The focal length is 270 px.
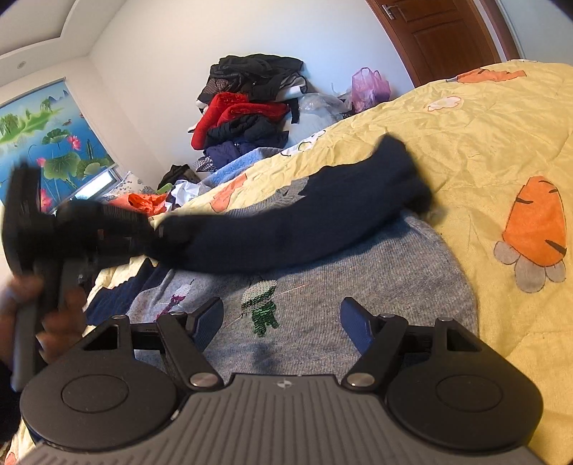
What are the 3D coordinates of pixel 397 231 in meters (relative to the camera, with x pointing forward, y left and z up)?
(0.169, -0.078, 0.005)

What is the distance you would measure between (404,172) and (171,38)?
2676mm

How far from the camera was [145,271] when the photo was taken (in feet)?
1.356

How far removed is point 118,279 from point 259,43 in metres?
2.097

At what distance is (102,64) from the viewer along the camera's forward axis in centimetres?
198.6

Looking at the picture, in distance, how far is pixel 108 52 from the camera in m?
1.900

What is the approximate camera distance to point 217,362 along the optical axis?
6.70 inches

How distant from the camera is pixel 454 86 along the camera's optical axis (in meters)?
0.350

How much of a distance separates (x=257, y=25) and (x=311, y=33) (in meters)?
0.451

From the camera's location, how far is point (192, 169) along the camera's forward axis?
104.47 inches

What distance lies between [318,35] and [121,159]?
7.166ft

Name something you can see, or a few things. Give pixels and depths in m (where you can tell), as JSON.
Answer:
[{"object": "grey sweater", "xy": [358, 286], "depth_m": 0.156}, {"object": "yellow bedspread", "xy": [501, 125]}]

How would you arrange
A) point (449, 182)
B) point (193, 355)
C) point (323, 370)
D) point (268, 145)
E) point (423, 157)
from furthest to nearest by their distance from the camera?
1. point (268, 145)
2. point (423, 157)
3. point (449, 182)
4. point (323, 370)
5. point (193, 355)

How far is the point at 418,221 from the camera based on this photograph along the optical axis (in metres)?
0.159

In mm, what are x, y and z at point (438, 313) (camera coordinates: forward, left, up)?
(108, -74, -35)

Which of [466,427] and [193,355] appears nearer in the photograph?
[466,427]

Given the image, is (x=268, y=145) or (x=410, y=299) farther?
(x=268, y=145)

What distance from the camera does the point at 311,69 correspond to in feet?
5.968
